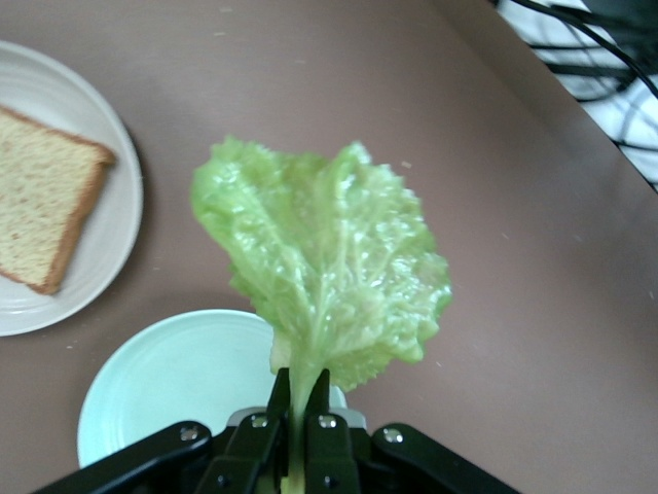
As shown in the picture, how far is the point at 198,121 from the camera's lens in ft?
1.010

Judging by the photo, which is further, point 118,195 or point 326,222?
point 118,195

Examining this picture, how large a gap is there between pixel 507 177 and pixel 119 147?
313mm

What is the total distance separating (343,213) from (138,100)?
241 mm

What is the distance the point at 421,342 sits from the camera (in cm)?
15.5

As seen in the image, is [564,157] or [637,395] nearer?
[564,157]

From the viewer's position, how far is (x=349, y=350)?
14.5cm

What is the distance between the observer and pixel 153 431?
1.020 ft

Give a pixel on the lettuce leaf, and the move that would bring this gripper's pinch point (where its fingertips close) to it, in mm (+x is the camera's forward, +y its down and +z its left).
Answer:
(325, 257), offset (-24, -57, -9)

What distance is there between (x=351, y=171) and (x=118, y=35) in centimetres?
26.1

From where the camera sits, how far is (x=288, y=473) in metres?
0.125

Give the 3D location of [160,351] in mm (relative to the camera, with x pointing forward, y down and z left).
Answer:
(305, 79, 131)

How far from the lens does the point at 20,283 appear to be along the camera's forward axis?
11.33 inches

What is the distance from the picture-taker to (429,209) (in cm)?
33.9

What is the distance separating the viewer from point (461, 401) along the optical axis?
1.159ft

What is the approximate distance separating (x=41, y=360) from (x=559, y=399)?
443 millimetres

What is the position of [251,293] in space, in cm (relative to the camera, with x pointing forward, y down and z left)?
(13.8, 1.6, 2.8)

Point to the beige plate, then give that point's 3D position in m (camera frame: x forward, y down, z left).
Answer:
[122, 206], at (0.287, -0.031, 0.151)

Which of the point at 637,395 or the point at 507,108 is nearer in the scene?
the point at 507,108
